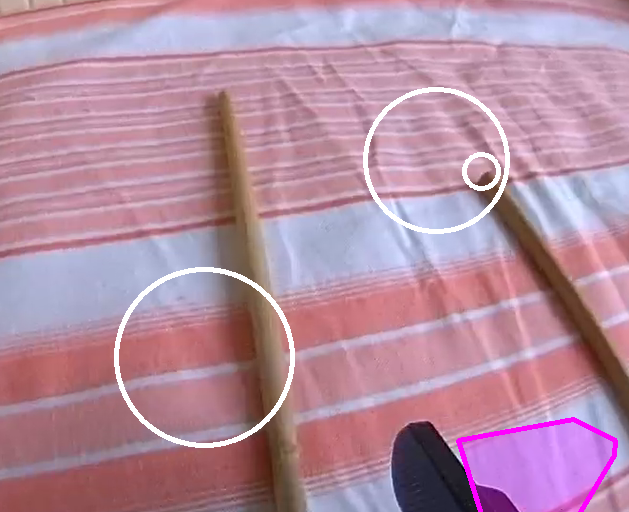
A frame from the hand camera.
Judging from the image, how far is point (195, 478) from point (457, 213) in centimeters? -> 12.2
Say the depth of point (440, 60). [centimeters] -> 25.0
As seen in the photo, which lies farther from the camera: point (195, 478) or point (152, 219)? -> point (152, 219)
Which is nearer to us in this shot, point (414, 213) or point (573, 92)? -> point (414, 213)
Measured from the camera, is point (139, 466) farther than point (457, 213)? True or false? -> false
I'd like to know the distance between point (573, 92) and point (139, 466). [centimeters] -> 25.1
